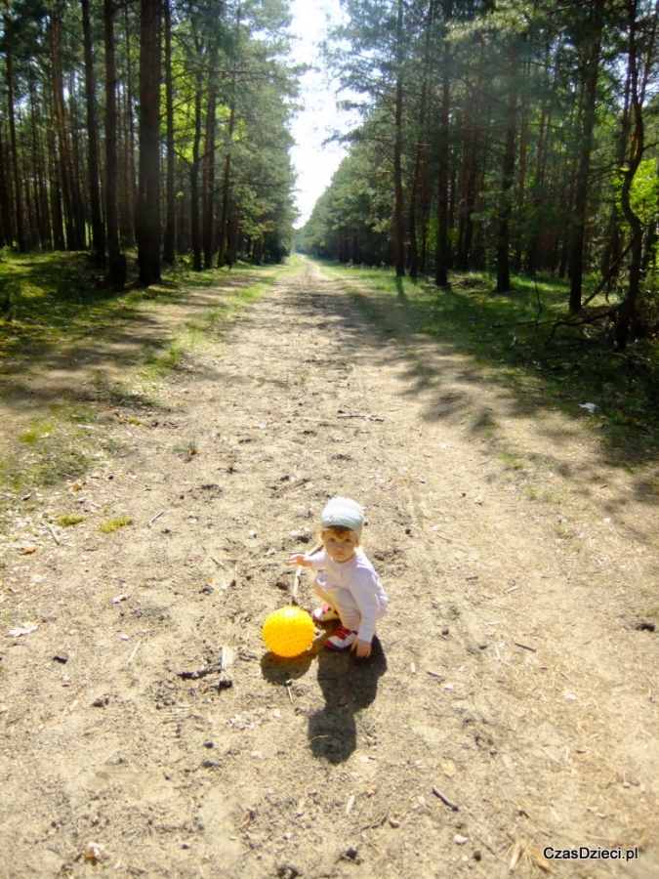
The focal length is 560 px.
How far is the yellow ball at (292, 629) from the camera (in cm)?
317.4
